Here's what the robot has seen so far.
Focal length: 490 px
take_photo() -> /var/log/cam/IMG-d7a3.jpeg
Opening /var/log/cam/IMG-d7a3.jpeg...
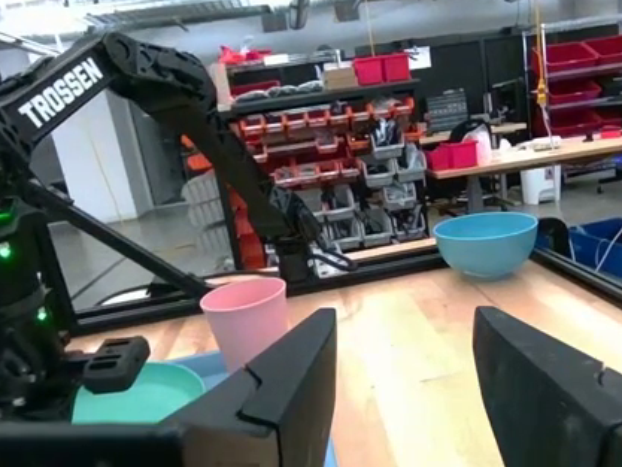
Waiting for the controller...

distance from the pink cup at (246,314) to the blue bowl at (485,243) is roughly 35.3 centimeters
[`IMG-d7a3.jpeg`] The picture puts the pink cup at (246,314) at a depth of 45.8 centimeters.
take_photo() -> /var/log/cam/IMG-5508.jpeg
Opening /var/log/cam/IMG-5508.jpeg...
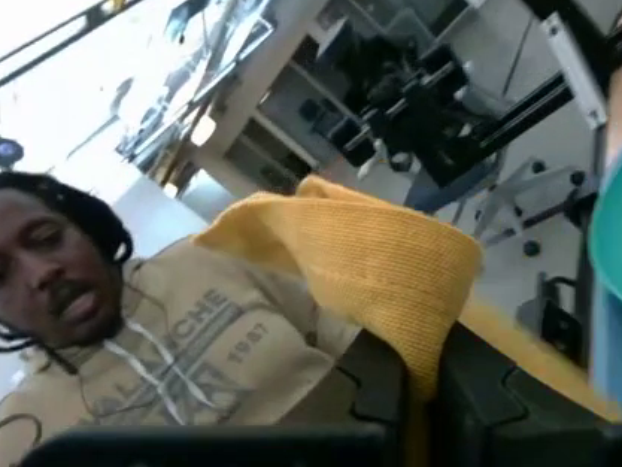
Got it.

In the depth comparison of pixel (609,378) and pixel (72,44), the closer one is pixel (609,378).
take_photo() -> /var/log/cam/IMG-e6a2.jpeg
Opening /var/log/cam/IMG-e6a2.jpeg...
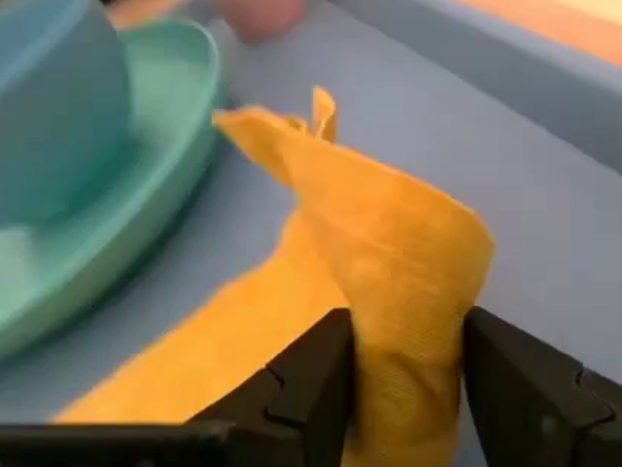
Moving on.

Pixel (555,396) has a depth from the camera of 6.2 centimeters.
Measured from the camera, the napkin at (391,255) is 9.1 centimeters away.
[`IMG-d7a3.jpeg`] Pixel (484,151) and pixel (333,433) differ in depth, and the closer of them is pixel (333,433).
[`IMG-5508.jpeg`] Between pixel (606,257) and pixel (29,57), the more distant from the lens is pixel (29,57).
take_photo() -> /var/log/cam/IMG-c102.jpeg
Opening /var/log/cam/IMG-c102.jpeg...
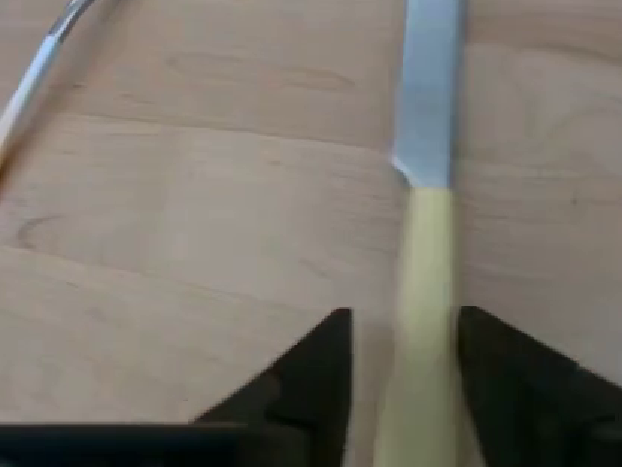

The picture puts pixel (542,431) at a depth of 6.3 centimeters.
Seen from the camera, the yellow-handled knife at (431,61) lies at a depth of 13.5 centimeters.
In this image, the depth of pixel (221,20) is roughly 16.2 centimeters.
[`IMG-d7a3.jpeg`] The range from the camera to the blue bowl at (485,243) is 63.8 centimeters.
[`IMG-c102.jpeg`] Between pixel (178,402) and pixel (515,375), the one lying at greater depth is pixel (178,402).
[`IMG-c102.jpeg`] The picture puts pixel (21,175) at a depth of 17.1 centimeters.
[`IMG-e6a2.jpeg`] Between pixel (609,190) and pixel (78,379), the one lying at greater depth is pixel (78,379).
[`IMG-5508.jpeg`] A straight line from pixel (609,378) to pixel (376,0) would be 514.7 centimeters long.
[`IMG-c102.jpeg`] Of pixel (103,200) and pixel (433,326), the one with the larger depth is pixel (103,200).
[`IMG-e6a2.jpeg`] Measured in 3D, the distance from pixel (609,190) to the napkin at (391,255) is 10.2 centimeters.
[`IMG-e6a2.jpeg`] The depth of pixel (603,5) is 20.7 centimeters.
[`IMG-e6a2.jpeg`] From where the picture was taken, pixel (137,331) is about 20.4 centimeters away.
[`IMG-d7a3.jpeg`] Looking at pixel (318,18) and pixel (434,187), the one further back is pixel (318,18).
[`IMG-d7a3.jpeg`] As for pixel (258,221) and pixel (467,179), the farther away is pixel (467,179).
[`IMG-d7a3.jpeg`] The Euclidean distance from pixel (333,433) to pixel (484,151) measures 223.7 centimeters.
